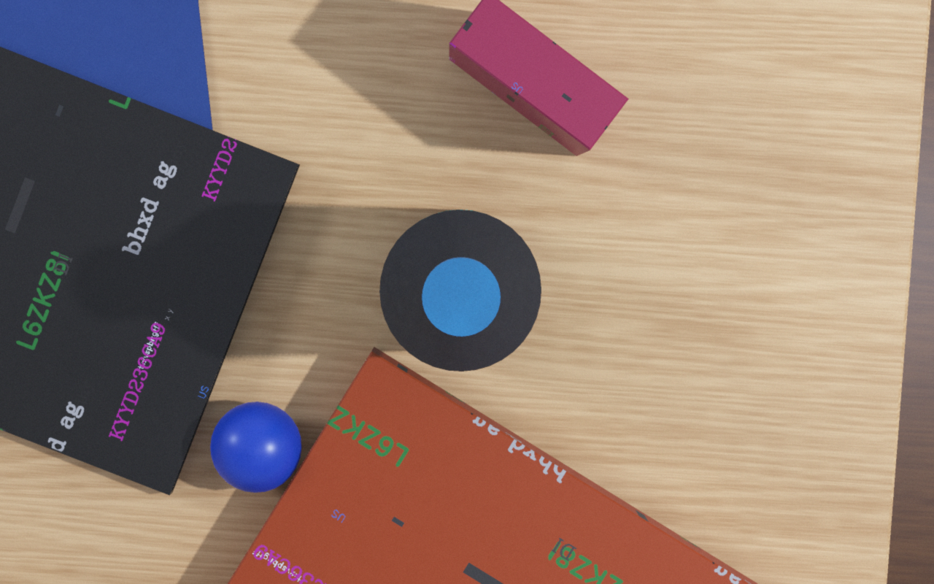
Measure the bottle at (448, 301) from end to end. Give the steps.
Physical size ≈ 6.6 cm
Endpoints: (403, 347), (517, 233)
Apparent size = √((517 − 403)² + (347 − 233)²) = 161 px
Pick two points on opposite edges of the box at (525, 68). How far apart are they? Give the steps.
Physical size ≈ 7.6 cm
Endpoints: (465, 22), (605, 129)
Apparent size = √((605 − 465)² + (129 − 22)²) = 176 px
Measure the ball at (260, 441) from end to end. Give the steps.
Physical size ≈ 4.1 cm
Endpoints: (224, 478), (287, 415)
Apparent size = √((287 − 224)² + (478 − 415)²) = 89 px
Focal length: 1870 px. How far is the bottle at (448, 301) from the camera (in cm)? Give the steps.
Distance from the camera = focal length × physical size / apparent size = 1870 × 6.6 / 161 = 76.7 cm
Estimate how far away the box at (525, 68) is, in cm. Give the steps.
Distance from the camera = focal length × physical size / apparent size = 1870 × 7.6 / 176 = 80.8 cm
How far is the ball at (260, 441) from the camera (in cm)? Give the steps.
Distance from the camera = focal length × physical size / apparent size = 1870 × 4.1 / 89 = 86.1 cm
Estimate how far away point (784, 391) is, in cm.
90.6
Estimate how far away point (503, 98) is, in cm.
88.8
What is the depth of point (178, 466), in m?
0.891
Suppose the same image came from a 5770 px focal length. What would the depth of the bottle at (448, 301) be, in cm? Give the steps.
Distance from the camera = focal length × physical size / apparent size = 5770 × 6.6 / 161 = 236.5 cm
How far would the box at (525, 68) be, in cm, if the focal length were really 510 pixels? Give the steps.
Distance from the camera = focal length × physical size / apparent size = 510 × 7.6 / 176 = 22.0 cm
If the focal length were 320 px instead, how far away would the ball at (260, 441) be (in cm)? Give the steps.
Distance from the camera = focal length × physical size / apparent size = 320 × 4.1 / 89 = 14.7 cm
